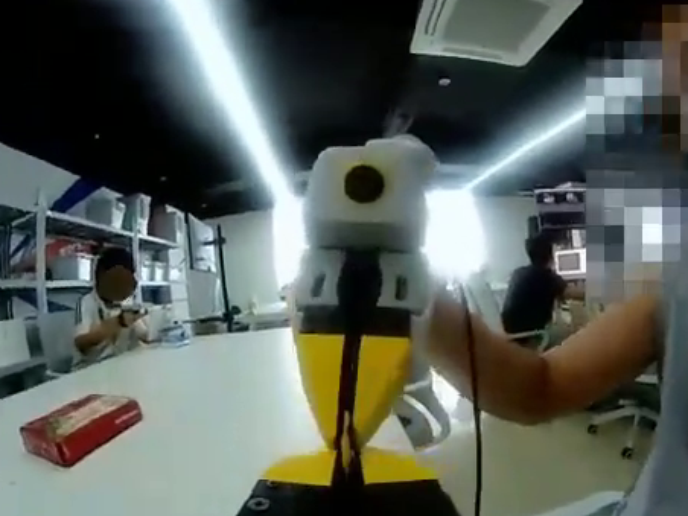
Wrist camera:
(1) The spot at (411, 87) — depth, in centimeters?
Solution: Approx. 273.2cm
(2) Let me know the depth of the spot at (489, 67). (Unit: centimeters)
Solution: Approx. 229.5cm
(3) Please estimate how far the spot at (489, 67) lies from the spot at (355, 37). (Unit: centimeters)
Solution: Approx. 120.4cm
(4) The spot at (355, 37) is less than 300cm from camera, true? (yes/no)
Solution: Yes
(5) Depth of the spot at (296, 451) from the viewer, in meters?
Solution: Approx. 0.400m
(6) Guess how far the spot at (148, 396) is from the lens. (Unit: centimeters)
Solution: Approx. 67.8cm
